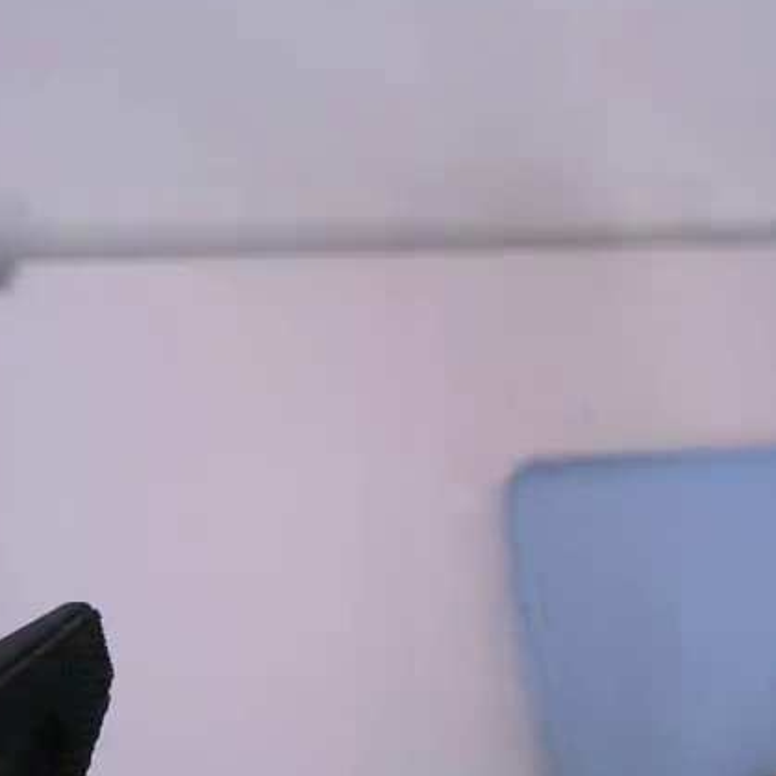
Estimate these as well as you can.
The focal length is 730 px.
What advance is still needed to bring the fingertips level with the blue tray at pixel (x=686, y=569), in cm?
24cm

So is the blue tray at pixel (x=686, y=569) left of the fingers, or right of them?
Right

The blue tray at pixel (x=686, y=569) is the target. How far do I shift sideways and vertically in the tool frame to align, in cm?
Right 13cm, then down 20cm

